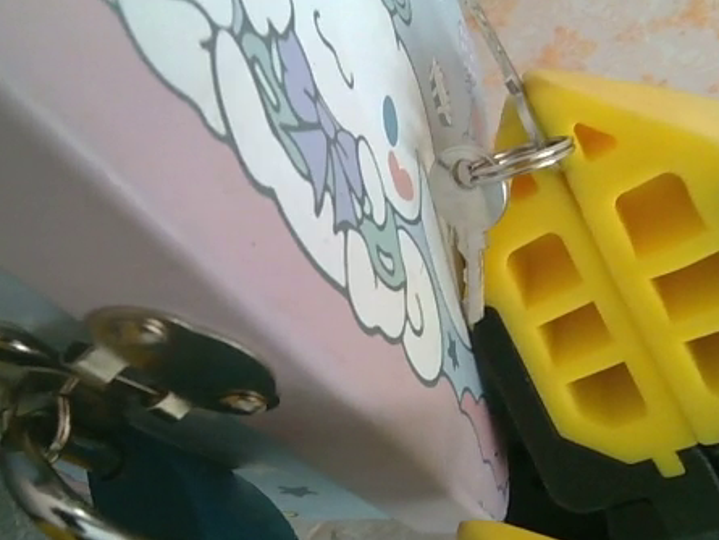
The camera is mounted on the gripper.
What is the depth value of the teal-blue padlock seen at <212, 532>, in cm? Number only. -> 6.5
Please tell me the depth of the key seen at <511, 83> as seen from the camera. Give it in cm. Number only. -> 10.3
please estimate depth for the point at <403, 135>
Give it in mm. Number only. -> 93
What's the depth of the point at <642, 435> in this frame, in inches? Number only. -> 4.1
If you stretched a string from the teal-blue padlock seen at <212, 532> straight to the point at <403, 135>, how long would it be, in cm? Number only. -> 5.9
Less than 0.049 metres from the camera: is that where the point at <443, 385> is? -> no
